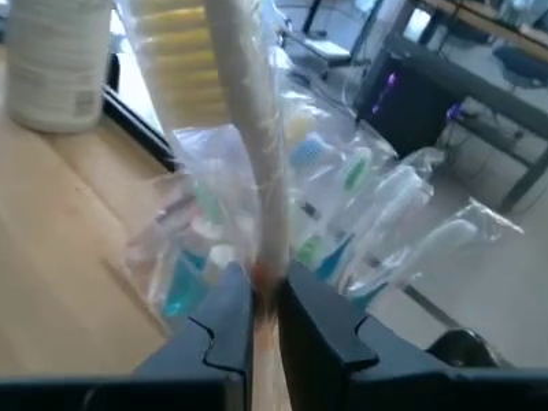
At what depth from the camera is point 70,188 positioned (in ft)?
1.352

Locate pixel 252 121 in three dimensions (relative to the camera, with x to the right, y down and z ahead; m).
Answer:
(-0.004, -0.017, 0.090)

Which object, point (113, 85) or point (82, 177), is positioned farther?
point (113, 85)

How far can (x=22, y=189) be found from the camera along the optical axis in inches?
15.24

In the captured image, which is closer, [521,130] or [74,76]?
[74,76]

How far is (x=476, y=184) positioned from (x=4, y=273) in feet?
9.333

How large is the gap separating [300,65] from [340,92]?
39.6 centimetres

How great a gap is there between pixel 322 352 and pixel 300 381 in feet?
0.050

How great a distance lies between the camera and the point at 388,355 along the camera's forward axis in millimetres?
64

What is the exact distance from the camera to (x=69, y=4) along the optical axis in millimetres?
371

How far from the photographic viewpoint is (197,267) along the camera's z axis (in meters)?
0.295

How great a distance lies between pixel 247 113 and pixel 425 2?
3.081 m

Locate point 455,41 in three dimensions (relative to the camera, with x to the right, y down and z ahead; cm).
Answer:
(123.4, -112.4, 316.2)

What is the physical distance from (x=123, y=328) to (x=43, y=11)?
0.928 feet

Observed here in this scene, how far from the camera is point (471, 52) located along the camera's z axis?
3.187 m

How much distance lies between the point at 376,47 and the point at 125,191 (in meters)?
3.226

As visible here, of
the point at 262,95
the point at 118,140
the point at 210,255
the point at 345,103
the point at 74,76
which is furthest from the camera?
the point at 345,103

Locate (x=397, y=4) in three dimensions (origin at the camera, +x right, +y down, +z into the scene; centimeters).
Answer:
(81.0, -132.7, 300.4)

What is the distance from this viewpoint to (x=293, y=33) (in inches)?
142.79

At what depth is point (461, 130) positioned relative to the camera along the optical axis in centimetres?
294.4

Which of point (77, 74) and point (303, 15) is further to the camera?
point (303, 15)

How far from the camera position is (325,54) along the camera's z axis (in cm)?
336.0

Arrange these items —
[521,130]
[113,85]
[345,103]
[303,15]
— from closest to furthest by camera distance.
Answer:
[113,85]
[521,130]
[345,103]
[303,15]
